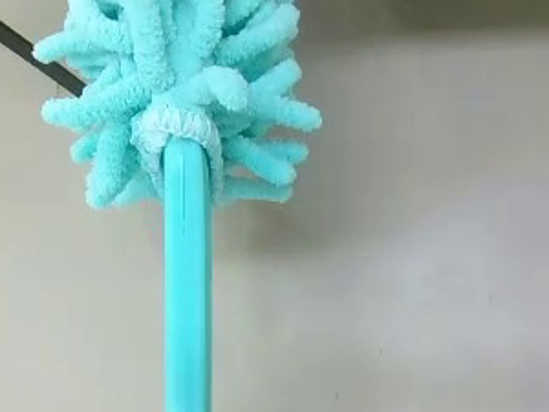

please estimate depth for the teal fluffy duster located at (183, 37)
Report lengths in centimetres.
14.2 cm
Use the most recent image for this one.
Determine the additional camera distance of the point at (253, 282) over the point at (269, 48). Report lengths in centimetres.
14.3 cm
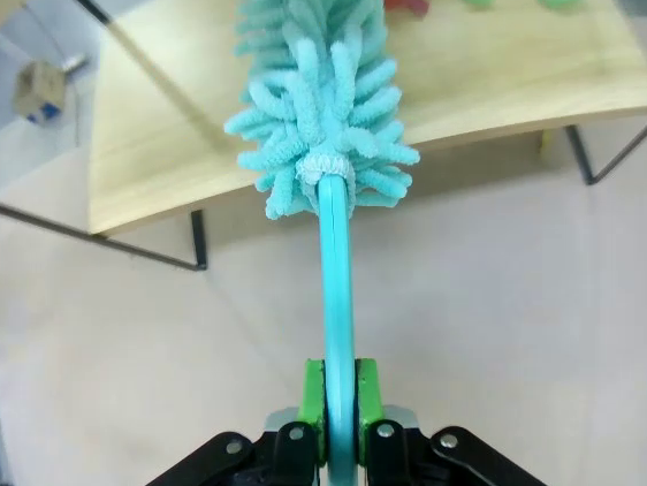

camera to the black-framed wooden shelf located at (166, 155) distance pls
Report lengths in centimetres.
25.4 cm
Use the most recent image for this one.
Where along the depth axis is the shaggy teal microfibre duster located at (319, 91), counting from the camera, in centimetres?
14.1 cm
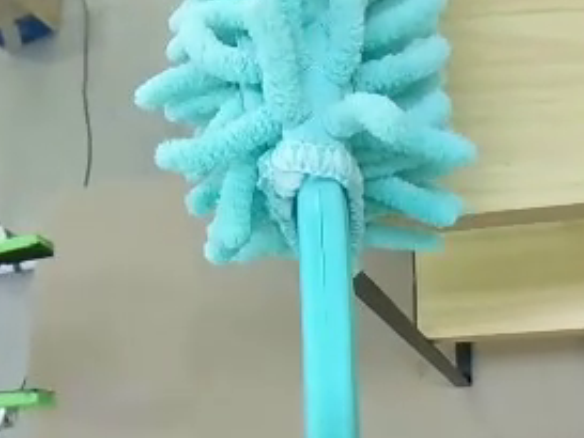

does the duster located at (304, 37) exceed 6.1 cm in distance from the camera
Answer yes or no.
Yes
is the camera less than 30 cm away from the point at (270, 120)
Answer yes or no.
Yes
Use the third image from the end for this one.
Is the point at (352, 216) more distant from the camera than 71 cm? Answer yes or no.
No
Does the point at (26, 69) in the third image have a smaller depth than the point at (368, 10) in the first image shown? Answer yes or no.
No
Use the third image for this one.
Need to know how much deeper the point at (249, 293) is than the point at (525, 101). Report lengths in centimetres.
39.4 cm
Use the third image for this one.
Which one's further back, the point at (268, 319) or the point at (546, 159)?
The point at (268, 319)
